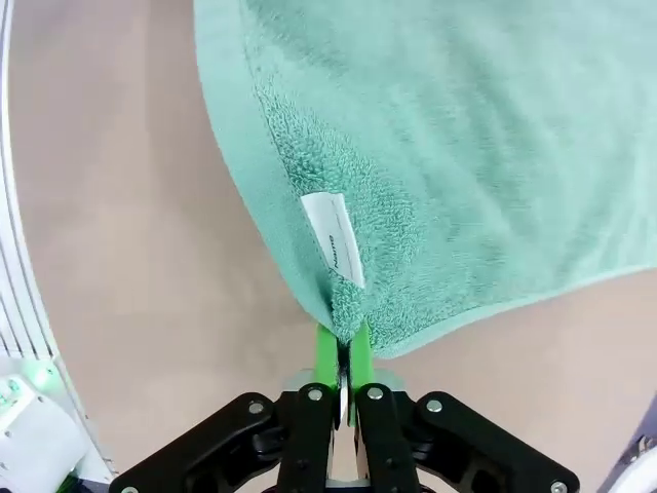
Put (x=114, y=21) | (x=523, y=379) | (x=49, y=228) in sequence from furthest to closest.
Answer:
1. (x=523, y=379)
2. (x=49, y=228)
3. (x=114, y=21)

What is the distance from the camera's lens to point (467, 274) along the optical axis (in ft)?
0.65

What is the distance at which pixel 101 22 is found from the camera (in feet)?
0.48

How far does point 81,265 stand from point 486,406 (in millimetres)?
303

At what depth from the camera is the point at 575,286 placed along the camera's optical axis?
212 mm

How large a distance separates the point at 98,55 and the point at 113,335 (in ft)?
0.56

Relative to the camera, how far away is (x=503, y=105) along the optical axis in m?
0.17

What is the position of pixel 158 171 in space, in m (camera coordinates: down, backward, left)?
(-0.043, -0.179, 0.091)

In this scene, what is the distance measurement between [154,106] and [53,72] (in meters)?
0.07

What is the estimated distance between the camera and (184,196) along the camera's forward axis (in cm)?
18.5

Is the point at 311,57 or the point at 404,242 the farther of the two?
the point at 404,242

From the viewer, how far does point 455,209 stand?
0.19 m

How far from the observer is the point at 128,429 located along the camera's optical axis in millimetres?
238

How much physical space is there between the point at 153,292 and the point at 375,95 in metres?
0.16

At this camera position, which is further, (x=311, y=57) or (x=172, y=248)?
(x=172, y=248)

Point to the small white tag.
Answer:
(335,239)

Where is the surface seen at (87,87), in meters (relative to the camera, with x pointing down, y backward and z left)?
(-0.090, -0.159, 0.133)

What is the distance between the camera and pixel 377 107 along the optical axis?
0.17 meters
